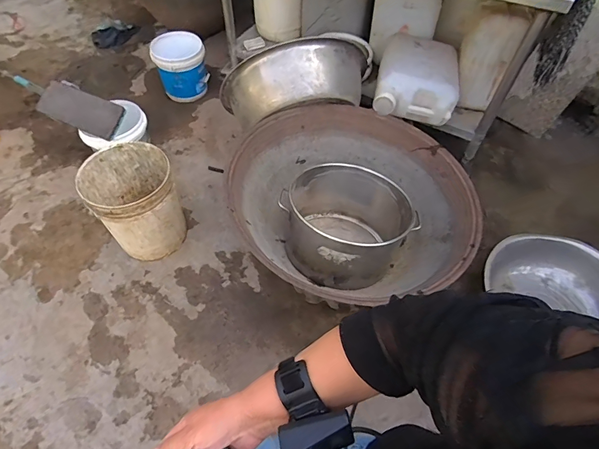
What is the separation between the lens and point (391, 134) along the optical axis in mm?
1523

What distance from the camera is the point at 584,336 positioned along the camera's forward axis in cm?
20.3

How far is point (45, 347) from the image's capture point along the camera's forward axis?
4.358 feet

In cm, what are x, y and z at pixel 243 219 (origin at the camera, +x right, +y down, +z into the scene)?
(-17.8, -1.6, 121.1)

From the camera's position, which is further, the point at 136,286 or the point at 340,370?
the point at 136,286

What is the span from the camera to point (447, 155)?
1.40 m

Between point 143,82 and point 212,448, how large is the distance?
2.22m

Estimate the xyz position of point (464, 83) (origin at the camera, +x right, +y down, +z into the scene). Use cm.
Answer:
(76.2, -65.2, 176.4)

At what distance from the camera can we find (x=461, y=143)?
178.5 centimetres

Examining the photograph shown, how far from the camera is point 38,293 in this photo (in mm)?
1435

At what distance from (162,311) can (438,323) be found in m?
1.27

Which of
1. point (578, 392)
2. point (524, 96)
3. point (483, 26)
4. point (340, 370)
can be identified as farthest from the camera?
point (524, 96)

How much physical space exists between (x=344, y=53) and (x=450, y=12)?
661 millimetres

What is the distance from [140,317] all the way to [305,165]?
33.82 inches

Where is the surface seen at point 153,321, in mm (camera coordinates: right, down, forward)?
(-528, 350, 1382)

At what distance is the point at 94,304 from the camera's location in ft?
4.65

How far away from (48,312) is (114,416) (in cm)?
48.4

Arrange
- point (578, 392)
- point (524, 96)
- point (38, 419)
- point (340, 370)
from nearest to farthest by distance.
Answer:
point (578, 392), point (340, 370), point (38, 419), point (524, 96)

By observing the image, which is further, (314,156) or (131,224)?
(314,156)

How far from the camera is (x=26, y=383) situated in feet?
4.12

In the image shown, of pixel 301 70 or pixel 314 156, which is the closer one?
pixel 301 70

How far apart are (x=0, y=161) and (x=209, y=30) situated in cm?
126.6

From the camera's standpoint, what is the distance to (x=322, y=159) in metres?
1.59
